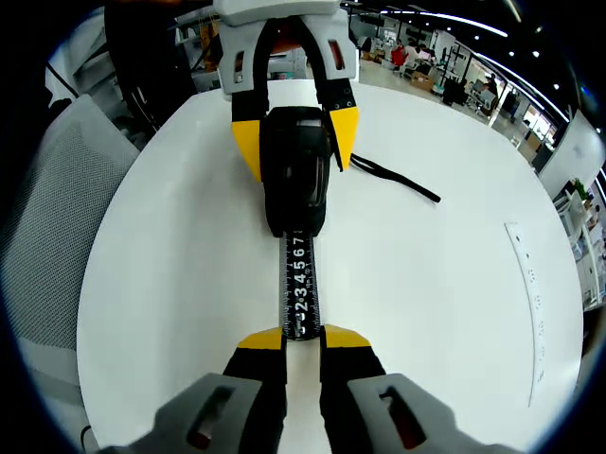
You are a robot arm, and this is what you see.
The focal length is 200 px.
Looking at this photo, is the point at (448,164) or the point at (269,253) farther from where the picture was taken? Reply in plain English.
I'd go with the point at (448,164).
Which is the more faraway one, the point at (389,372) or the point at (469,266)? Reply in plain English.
The point at (469,266) lies farther out.
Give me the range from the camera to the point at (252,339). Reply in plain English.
Approximately 0.083 m.
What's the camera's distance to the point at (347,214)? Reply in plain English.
The depth is 0.174 m.
